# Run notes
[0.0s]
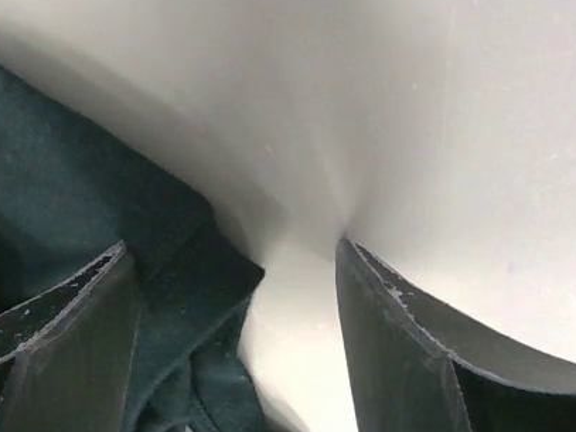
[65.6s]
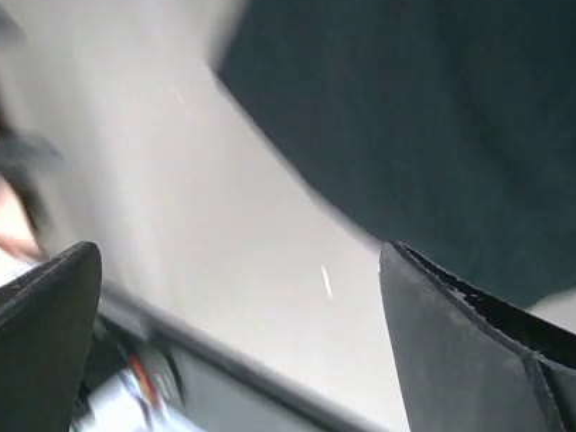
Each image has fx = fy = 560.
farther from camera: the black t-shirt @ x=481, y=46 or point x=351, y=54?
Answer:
point x=351, y=54
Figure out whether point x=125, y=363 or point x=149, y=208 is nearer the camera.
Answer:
point x=149, y=208
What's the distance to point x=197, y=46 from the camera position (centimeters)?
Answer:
32.0 centimeters
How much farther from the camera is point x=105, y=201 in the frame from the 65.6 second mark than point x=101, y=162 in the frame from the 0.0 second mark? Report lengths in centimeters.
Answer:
35.6 centimeters
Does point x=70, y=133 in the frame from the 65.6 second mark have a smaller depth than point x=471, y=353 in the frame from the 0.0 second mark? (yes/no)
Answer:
no
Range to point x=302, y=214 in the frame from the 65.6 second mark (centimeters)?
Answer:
33.3 centimeters
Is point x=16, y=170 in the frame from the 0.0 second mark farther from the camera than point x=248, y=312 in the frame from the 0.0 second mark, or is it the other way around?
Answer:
point x=248, y=312 in the frame from the 0.0 second mark
